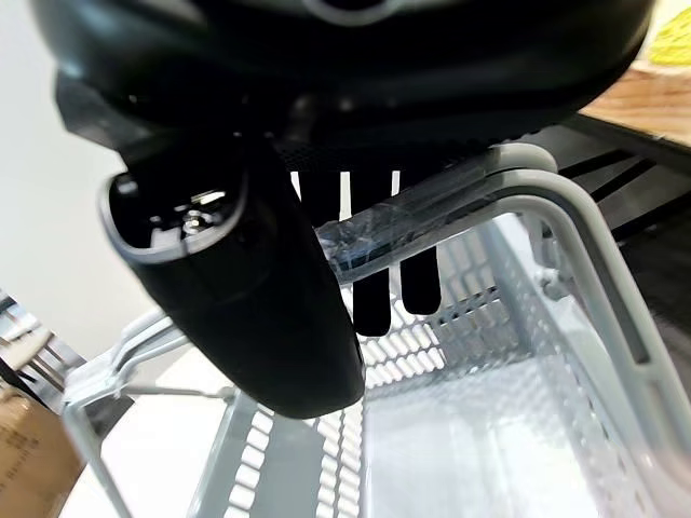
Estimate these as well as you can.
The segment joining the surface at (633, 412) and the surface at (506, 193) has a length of 7.6 centimetres.
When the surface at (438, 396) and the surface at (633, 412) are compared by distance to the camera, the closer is the surface at (633, 412).
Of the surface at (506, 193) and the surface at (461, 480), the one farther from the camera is the surface at (461, 480).
